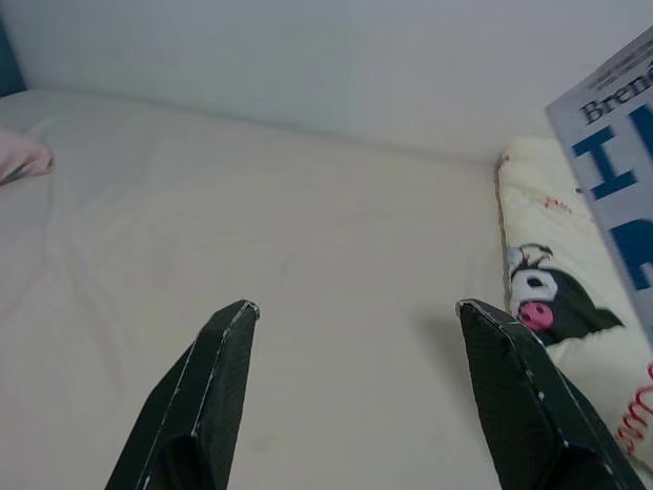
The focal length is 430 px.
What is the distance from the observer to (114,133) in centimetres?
94.8

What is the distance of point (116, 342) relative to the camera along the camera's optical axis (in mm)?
531

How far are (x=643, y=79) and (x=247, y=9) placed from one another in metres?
0.834

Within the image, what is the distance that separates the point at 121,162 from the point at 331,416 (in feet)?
2.210

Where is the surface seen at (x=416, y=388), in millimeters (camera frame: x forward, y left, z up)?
(497, -105, -167)

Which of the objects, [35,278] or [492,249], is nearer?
[35,278]

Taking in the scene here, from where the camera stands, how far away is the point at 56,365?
50.3 centimetres

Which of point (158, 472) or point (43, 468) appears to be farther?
point (43, 468)

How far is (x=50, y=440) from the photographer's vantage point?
441mm

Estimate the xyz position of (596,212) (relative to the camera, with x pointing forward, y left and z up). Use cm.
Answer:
(27.1, -17.2, 2.0)

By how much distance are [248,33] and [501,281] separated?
722 millimetres

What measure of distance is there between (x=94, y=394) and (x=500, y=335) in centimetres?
50.9

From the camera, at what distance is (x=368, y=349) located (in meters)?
0.539

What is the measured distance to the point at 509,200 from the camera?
0.790 meters

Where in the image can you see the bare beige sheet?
[253,265]

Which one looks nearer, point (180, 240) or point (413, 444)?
point (413, 444)

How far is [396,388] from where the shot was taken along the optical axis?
1.632 ft

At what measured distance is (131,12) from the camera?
0.952 metres
